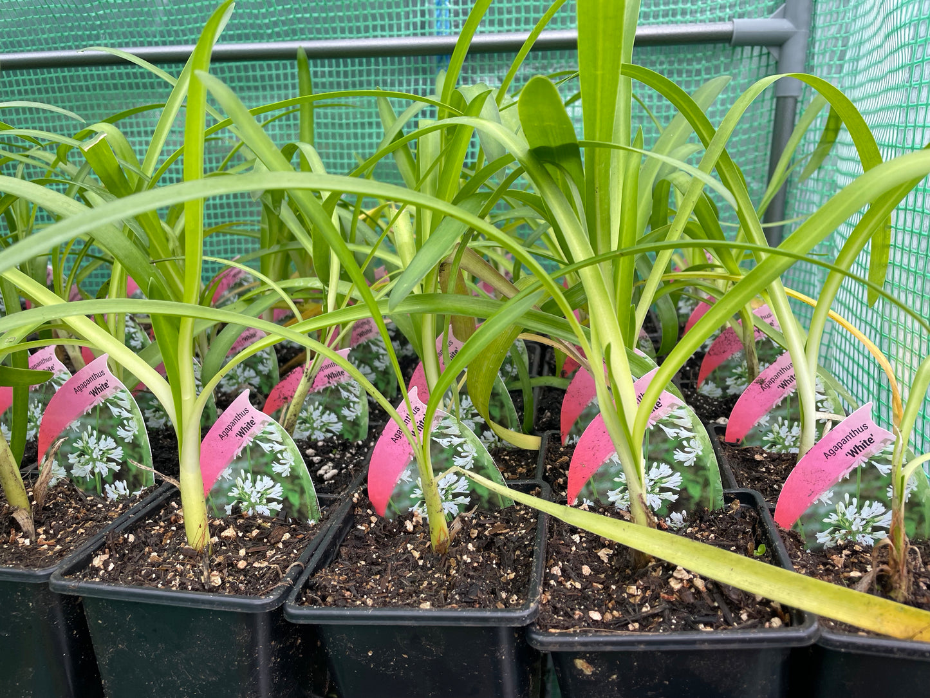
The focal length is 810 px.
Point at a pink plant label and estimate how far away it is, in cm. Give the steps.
Pixel: (603, 442)
Edge pixels: (567, 487), (666, 390)
Size in pixels = sqrt((666 - 567)**2 + (487 - 390)**2) = 139 px
Physical size ~ 5.6 cm
Distance from the camera = focal length * physical size / size in pixels = 810 * 5.6 / 139 = 32.6 cm
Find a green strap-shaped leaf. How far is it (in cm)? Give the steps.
Pixel: (551, 129)
Edge pixels: (529, 81), (578, 190)
Size in pixels = sqrt((578 - 529)**2 + (190 - 81)**2) = 120 px
Physical size ~ 3.8 cm
Distance from the camera = focal length * physical size / size in pixels = 810 * 3.8 / 120 = 25.6 cm
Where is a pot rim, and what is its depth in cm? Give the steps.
Pixel: (418, 613)
Edge pixels: (286, 600), (541, 578)
Size in pixels = sqrt((541 - 286)**2 + (600 - 578)**2) = 256 px
Physical size ~ 9.2 cm
Distance from the camera = focal length * physical size / size in pixels = 810 * 9.2 / 256 = 29.1 cm
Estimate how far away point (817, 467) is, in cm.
31.3
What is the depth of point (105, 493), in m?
0.387
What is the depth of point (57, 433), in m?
0.385
